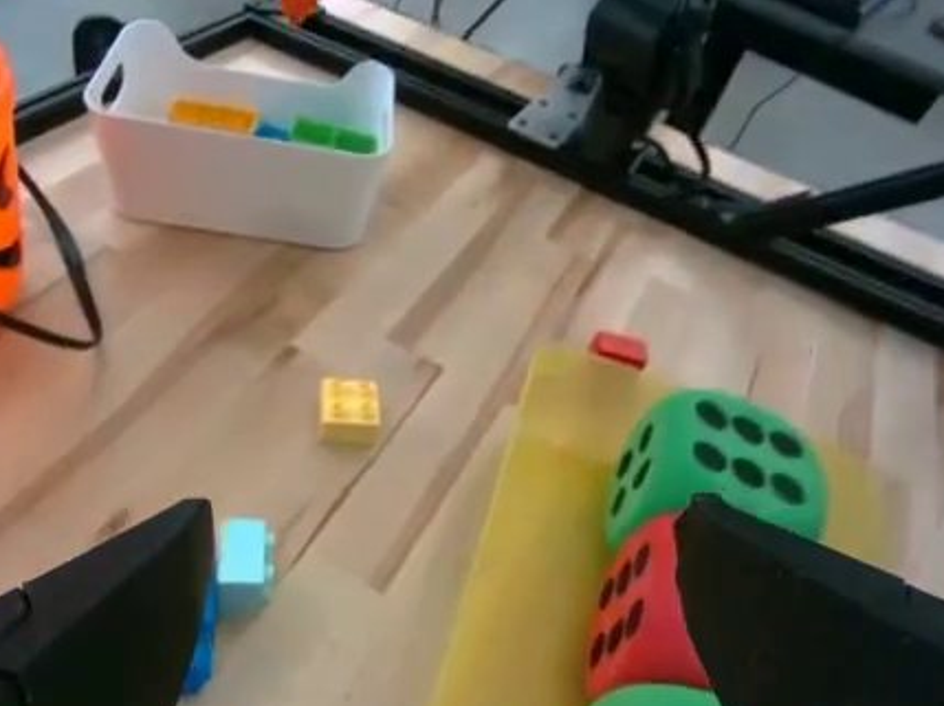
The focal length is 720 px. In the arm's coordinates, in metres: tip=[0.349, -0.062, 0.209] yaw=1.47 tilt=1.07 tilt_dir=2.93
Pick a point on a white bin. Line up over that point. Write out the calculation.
White bin: at (201, 177)
Going straight down, the gripper lands: below the picture
Gap right in the picture ≈ -0.092 m
Gap up in the picture ≈ 0.356 m
Picture right, in the arm's axes = (cos(yaw), sin(yaw)) = (cos(1.47), sin(1.47)) = (0.101, 0.995)
Picture up, in the arm's axes = (-sin(yaw), cos(yaw)) = (-0.995, 0.101)
Move = gap right · picture right + gap up · picture up = -0.092 · (0.101, 0.995) + 0.356 · (-0.995, 0.101) = (-0.364, -0.056) m
Target = tip + move = (0.349, -0.062) + (-0.364, -0.056) = (-0.015, -0.118) m
Distance to move = √((-0.364)² + (-0.056)²) = 0.368 m
Already lined up (within 0.02 m)? 0.368 ≥ 0.02, so no
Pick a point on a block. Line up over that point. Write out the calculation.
Block: at (709, 445)
Going straight down, the gripper lands: below the picture
Gap right in the picture ≈ 0.175 m
Gap up in the picture ≈ 0.145 m
Picture right, in the arm's axes = (cos(yaw), sin(yaw)) = (cos(1.47), sin(1.47)) = (0.101, 0.995)
Picture up, in the arm's axes = (-sin(yaw), cos(yaw)) = (-0.995, 0.101)
Move = gap right · picture right + gap up · picture up = 0.175 · (0.101, 0.995) + 0.145 · (-0.995, 0.101) = (-0.127, 0.189) m
Target = tip + move = (0.349, -0.062) + (-0.127, 0.189) = (0.222, 0.127) m
Distance to move = √((-0.127)² + 0.189²) = 0.228 m
Already lined up (within 0.02 m)? 0.228 ≥ 0.02, so no
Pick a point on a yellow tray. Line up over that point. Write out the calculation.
Yellow tray: at (509, 693)
Going straight down, the gripper lands: below the picture
Gap right in the picture ≈ 0.094 m
Gap up in the picture ≈ 0.053 m
Picture right, in the arm's axes = (cos(yaw), sin(yaw)) = (cos(1.47), sin(1.47)) = (0.101, 0.995)
Picture up, in the arm's axes = (-sin(yaw), cos(yaw)) = (-0.995, 0.101)
Move = gap right · picture right + gap up · picture up = 0.094 · (0.101, 0.995) + 0.053 · (-0.995, 0.101) = (-0.043, 0.099) m
Target = tip + move = (0.349, -0.062) + (-0.043, 0.099) = (0.306, 0.037) m
Distance to move = √((-0.043)² + 0.099²) = 0.108 m
Already lined up (within 0.02 m)? 0.108 ≥ 0.02, so no
